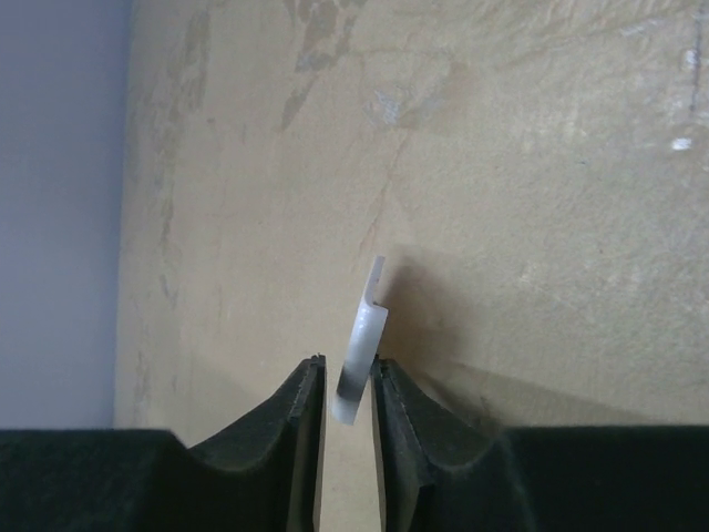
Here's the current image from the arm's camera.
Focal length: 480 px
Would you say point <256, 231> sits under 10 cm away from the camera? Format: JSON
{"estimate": false}
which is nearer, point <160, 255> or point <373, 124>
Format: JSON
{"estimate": "point <373, 124>"}
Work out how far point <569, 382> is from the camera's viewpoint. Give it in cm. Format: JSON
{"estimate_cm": 11.2}
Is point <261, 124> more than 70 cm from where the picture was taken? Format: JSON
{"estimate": false}
